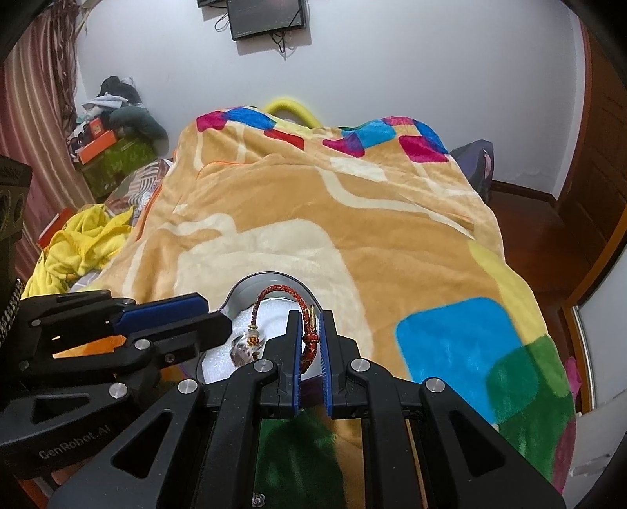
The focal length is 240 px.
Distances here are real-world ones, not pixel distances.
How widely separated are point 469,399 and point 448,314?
2.74 inches

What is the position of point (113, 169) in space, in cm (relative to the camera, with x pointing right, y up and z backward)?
(-123.2, 57.3, -110.9)

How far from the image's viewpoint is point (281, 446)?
0.11 meters

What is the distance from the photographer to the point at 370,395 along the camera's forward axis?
6.5 centimetres

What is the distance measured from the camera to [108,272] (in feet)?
0.84

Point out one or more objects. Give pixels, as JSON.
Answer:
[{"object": "yellow garment", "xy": [78, 242]}, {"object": "braided red cord bracelet", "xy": [279, 291]}, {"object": "dark screen", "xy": [266, 17]}]

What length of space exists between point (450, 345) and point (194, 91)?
1.71 meters

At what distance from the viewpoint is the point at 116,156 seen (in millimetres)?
1109

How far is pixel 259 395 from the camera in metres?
0.07

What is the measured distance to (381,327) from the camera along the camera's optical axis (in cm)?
16.4

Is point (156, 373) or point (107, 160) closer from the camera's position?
point (156, 373)

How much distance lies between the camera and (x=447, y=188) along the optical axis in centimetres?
43.0

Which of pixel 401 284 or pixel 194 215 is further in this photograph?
pixel 194 215

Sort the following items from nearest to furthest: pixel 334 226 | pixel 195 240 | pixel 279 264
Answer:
pixel 279 264 < pixel 334 226 < pixel 195 240

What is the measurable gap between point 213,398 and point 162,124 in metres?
1.89

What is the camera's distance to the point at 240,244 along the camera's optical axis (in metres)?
0.25

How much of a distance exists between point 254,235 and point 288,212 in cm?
4.5

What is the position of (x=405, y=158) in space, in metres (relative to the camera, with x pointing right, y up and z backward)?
(0.244, 0.245, -0.520)
